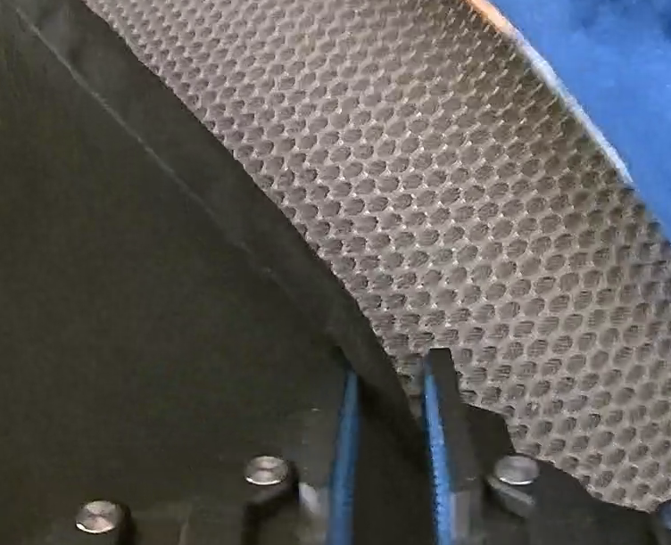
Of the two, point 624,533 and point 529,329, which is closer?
point 624,533

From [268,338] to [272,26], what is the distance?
0.283ft

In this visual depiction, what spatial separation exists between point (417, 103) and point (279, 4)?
0.175ft

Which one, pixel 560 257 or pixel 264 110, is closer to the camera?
pixel 560 257

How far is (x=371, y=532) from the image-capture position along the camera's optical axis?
0.115 metres

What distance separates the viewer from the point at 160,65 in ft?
0.500

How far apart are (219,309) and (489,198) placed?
0.070 meters

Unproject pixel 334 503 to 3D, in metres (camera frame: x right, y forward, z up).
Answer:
(-0.001, 0.078, -0.035)

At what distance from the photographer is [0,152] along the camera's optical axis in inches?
5.93

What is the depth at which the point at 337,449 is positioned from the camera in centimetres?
9.0

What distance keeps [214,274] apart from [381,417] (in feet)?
0.174

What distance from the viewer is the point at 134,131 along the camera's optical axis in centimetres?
14.3

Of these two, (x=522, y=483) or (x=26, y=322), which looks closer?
(x=522, y=483)

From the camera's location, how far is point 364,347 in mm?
121

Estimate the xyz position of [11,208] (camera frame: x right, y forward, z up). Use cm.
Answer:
(-9.9, 14.7, 1.7)

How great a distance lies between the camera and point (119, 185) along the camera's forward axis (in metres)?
0.142

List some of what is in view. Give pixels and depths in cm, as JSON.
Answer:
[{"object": "grey honeycomb-textured mat", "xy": [396, 119], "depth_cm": 13.1}, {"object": "black pants", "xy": [21, 190], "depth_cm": 14.7}]

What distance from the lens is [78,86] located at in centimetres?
14.9
